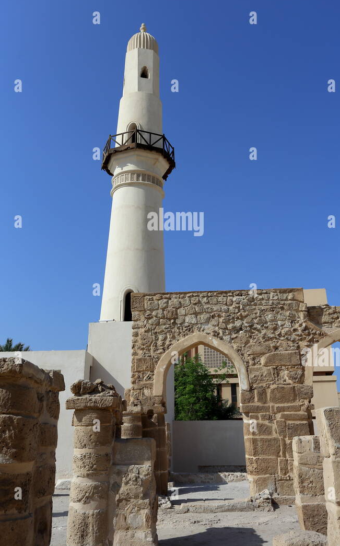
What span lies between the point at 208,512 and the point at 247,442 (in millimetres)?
1677

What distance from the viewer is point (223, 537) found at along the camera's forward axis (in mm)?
6533

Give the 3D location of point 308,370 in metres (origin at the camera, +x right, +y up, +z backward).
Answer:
(2.83, -1.97, -9.81)

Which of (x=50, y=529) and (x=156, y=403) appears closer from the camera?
(x=50, y=529)

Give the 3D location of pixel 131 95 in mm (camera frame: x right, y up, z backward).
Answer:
(-1553, 7132, -18756)

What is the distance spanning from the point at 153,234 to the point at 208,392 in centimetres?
1086

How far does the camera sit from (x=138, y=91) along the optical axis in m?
18.8

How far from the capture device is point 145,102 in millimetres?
18671

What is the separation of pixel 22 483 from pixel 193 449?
12.6 meters

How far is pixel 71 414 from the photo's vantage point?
43.8ft

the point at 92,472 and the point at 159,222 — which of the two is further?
the point at 159,222

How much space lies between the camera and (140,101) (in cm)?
1863

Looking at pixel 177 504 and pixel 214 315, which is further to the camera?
pixel 214 315

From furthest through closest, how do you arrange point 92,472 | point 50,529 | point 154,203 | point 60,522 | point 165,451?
point 154,203 > point 165,451 > point 60,522 > point 92,472 > point 50,529

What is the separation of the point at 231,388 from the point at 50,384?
28677mm

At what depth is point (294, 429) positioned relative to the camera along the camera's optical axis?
931cm

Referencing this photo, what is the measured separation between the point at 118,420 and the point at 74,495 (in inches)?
47.2

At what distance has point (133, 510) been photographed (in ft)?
17.9

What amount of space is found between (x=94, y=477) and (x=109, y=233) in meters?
12.8

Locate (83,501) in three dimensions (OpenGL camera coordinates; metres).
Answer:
(-0.95, -2.51, -5.40)

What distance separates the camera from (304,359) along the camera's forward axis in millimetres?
9842

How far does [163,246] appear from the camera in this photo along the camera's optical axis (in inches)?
702

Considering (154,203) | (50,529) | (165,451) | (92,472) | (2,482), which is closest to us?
(2,482)
